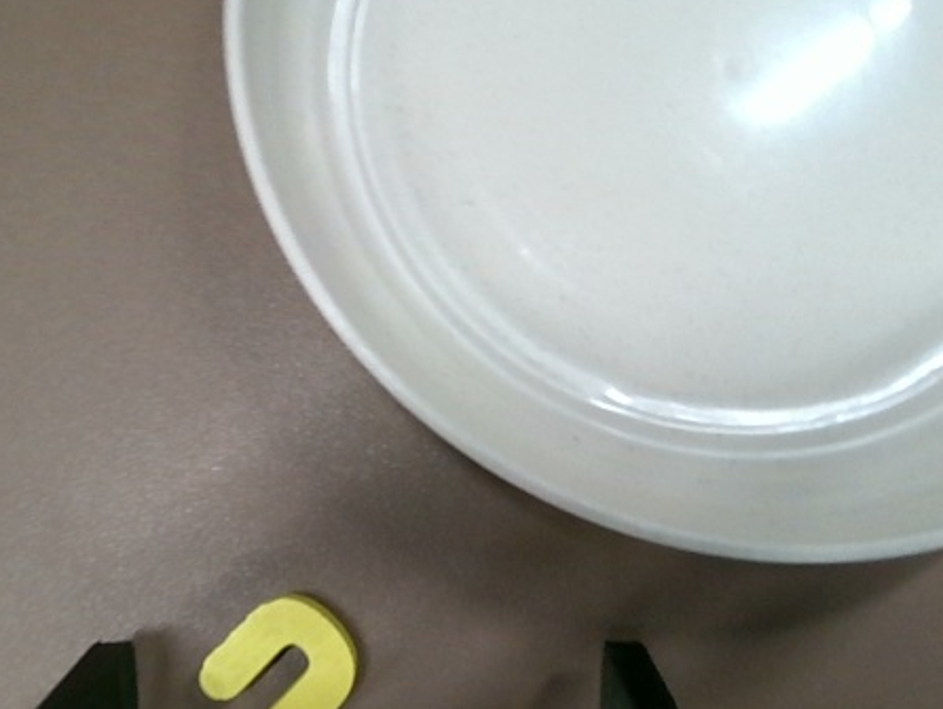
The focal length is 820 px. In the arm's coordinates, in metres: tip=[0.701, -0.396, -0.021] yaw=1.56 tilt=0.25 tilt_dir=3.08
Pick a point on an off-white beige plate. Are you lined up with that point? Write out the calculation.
Off-white beige plate: pixel (671, 195)
Spot straight below the gripper: (369, 662)
Offset right in the image ≈ 0.063 m
Offset up in the image ≈ 0.093 m
Image right, in the arm's axes = (cos(yaw), sin(yaw)) = (cos(1.56), sin(1.56)) = (0.011, 1.000)
Image up, in the arm's axes = (-sin(yaw), cos(yaw)) = (-1.000, 0.011)
Move = offset right × image right + offset up × image up = 0.063 × (0.011, 1.000) + 0.093 × (-1.000, 0.011) = (-0.092, 0.064) m
Goal = tip + move = (0.701, -0.396) + (-0.092, 0.064) = (0.609, -0.332) m
Distance to move = √((-0.092)² + 0.064²) = 0.112 m
Lined up (within 0.02 m)? 0.112 ≥ 0.02, so no
